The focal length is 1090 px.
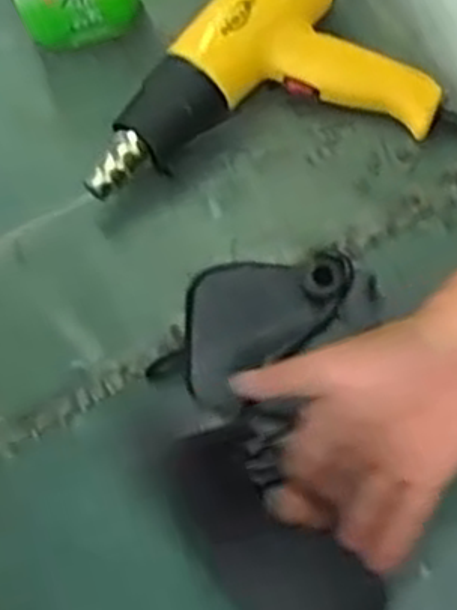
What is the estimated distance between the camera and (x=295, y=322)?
79.5cm

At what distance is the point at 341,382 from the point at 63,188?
42.8cm

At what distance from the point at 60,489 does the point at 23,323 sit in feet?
0.438

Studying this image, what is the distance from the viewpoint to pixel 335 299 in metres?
0.783

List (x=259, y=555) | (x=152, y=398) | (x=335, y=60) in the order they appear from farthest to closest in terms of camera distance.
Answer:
(x=335, y=60) > (x=152, y=398) > (x=259, y=555)

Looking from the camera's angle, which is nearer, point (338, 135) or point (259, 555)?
point (259, 555)

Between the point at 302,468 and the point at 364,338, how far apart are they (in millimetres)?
95

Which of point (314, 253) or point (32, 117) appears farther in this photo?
point (32, 117)

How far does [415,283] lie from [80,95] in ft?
1.131

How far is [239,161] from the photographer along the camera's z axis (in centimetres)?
88.5

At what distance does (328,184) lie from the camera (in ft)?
2.864

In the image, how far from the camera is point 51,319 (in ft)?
2.780

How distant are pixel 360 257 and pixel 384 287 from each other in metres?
0.034

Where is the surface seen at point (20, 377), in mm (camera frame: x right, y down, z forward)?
(-156, 53, 836)

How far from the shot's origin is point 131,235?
875 millimetres

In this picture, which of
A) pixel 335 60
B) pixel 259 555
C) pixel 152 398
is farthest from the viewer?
pixel 335 60

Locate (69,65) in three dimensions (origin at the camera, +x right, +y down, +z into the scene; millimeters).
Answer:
(-139, -209, 939)

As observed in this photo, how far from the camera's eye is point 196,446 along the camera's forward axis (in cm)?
65.7

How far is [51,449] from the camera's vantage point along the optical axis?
800 millimetres

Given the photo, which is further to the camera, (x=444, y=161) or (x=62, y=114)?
(x=62, y=114)

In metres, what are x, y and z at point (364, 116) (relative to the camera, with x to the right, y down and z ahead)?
(0.111, -0.154, 0.873)

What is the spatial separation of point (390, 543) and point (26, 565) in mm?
261

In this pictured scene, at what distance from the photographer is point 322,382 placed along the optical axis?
645 millimetres
